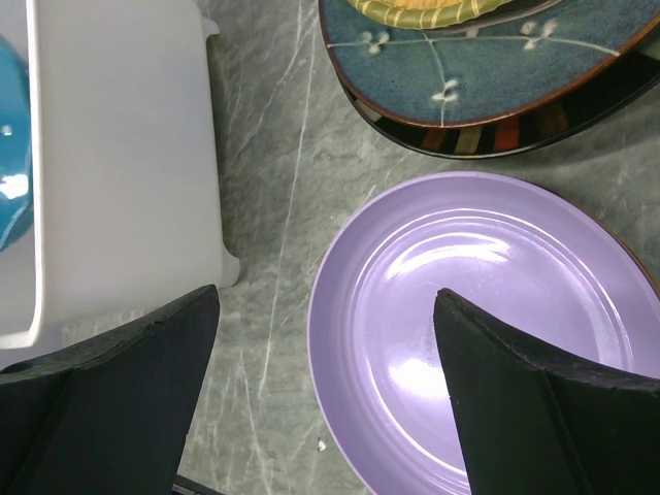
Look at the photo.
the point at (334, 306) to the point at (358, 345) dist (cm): 3
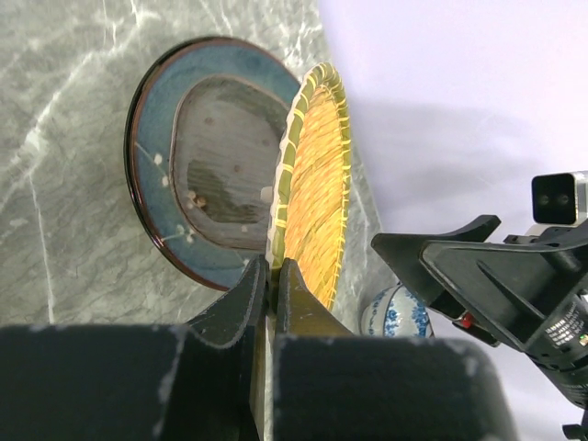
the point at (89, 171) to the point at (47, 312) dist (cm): 10
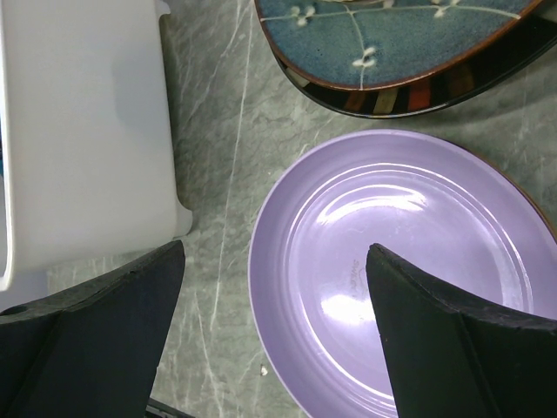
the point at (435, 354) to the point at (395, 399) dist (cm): 4
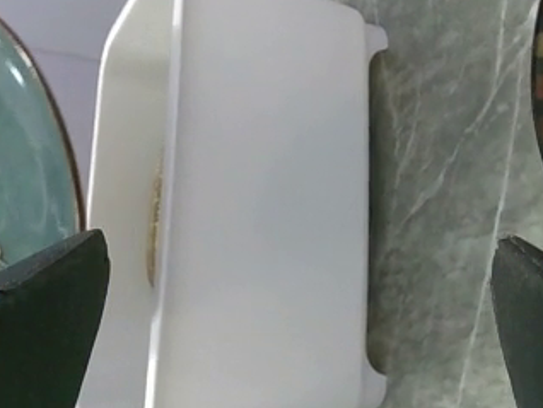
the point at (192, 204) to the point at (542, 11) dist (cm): 21
